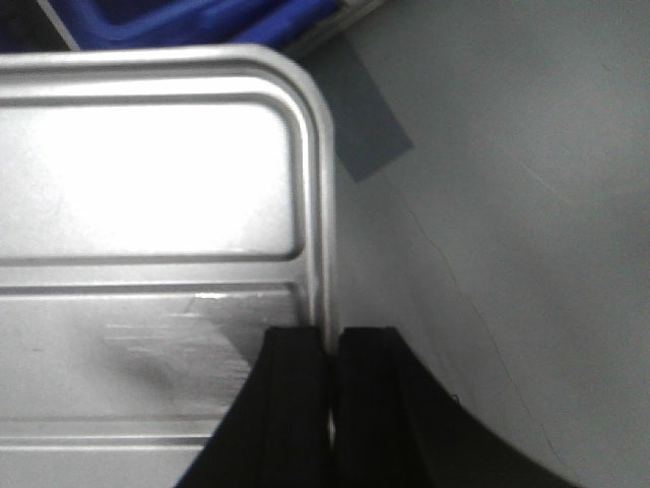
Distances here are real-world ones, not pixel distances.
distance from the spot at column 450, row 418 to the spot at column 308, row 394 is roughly 2.4cm
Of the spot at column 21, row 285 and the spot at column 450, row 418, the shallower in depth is the spot at column 450, row 418.
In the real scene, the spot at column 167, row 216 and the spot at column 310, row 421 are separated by 6.0cm, point to point.
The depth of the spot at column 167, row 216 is 11.6cm.
